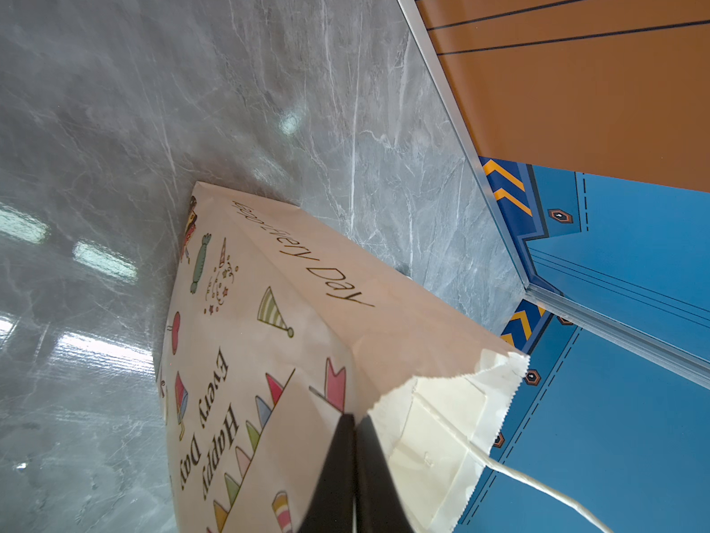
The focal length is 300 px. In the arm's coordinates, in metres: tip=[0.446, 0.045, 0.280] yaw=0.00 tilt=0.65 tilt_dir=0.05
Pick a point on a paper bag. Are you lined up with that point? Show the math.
Paper bag: pixel (305, 334)
Where the gripper would land if lowered vertically: (236, 276)
Gap right in the picture ≈ 0.001 m
Gap up in the picture ≈ 0.014 m (as if seen from straight overhead; perspective puts the point's pixel below the landing spot)
Picture right, in the arm's axes = (cos(yaw), sin(yaw)) = (cos(0.00), sin(0.00)) = (1.000, 0.000)
Picture up, in the arm's axes = (-sin(yaw), cos(yaw)) = (0.000, 1.000)
Move = gap right · picture right + gap up · picture up = 0.001 · (1.000, 0.000) + 0.014 · (0.000, 1.000) = (0.001, 0.014) m
Goal = tip + move = (0.446, 0.045) + (0.001, 0.014) = (0.447, 0.059) m
Length of the move = √(0.001² + 0.014²) = 0.014 m
Lined up (within 0.02 m)? 0.014 < 0.02, so yes
